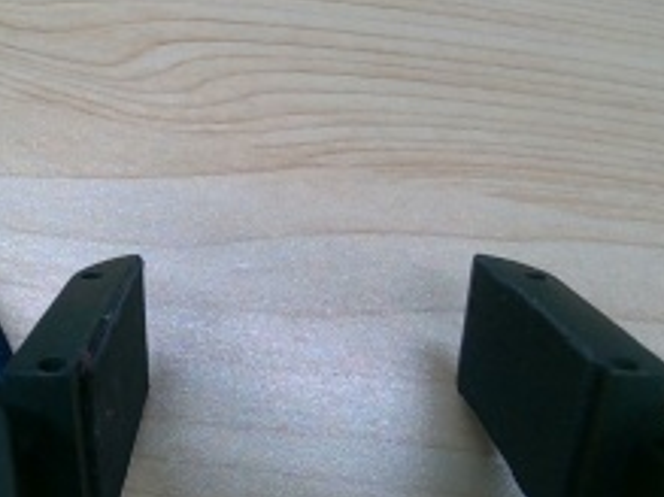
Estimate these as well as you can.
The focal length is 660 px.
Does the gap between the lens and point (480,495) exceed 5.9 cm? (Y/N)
Y.
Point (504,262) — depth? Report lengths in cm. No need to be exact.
10 cm.
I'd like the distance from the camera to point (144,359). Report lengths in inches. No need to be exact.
4 in.
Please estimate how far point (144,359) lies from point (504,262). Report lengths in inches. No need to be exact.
2 in.
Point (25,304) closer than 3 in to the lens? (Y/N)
N.
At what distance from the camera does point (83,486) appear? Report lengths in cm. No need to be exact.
6 cm.
